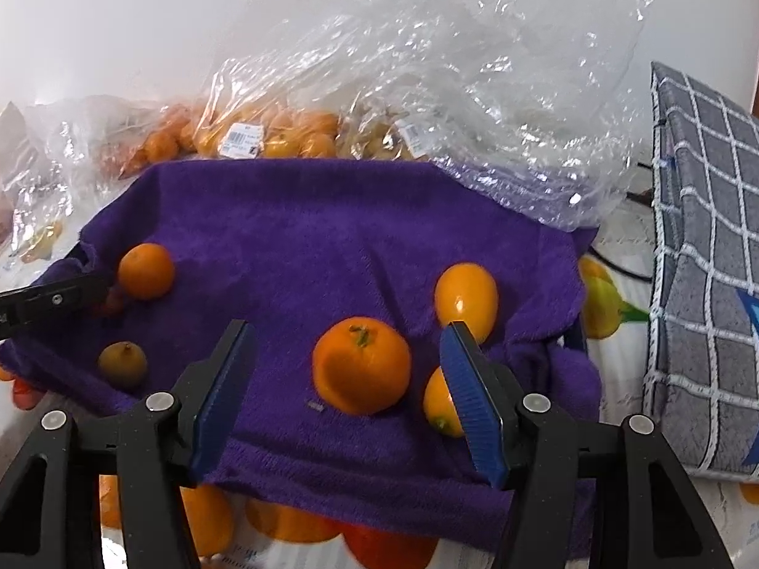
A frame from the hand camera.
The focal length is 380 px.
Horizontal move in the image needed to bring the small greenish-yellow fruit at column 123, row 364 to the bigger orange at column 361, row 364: right.
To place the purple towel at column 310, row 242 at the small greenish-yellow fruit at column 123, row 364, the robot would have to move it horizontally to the left in the image.
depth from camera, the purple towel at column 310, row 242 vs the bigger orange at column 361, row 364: farther
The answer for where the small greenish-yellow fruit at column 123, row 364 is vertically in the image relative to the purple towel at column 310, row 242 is down.
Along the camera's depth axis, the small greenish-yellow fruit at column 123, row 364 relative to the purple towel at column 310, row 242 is closer.
